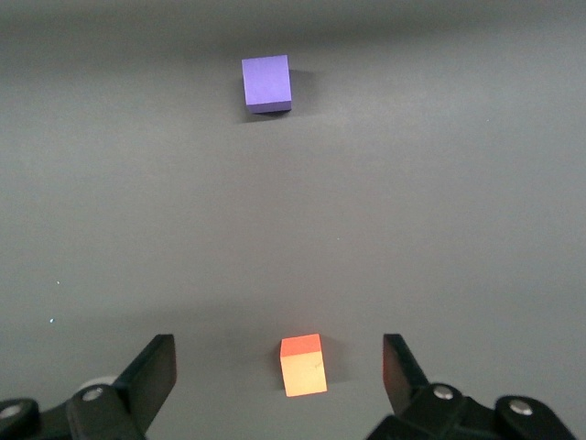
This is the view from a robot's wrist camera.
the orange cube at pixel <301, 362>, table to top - 2 in
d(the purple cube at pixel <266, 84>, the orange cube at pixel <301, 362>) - 15 in
